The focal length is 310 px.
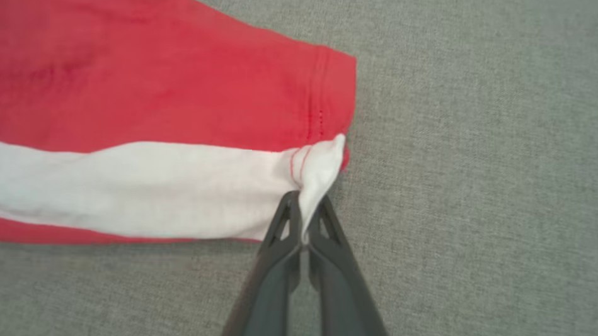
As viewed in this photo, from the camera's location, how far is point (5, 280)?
13.7cm

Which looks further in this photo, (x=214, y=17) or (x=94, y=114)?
(x=214, y=17)

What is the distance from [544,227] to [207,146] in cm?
16.1

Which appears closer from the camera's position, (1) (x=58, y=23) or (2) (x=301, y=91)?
(2) (x=301, y=91)

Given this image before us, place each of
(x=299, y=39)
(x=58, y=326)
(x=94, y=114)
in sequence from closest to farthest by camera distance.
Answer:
1. (x=58, y=326)
2. (x=94, y=114)
3. (x=299, y=39)

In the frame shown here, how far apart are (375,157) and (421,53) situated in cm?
7.1

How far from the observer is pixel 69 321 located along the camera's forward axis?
131 mm

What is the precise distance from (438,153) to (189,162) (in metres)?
0.120

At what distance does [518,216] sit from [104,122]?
208 mm

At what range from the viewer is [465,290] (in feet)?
0.438

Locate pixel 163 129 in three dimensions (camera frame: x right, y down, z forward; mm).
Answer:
(-68, -19, 154)

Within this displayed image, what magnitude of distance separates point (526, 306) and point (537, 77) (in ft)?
0.399

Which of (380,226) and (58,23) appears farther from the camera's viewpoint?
(58,23)

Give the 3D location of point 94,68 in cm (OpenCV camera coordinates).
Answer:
(-11.5, -5.6, 17.0)

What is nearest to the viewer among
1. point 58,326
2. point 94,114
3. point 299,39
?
point 58,326

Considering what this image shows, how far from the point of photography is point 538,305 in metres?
0.132

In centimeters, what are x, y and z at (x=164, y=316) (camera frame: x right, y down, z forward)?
(-5.8, 6.5, 13.1)

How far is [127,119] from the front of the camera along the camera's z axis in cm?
15.8

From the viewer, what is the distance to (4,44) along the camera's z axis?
170 mm

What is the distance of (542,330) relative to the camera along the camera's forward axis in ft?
0.422

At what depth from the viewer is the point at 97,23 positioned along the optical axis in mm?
180

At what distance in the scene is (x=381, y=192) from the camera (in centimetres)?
14.8

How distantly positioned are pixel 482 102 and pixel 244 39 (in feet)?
0.435
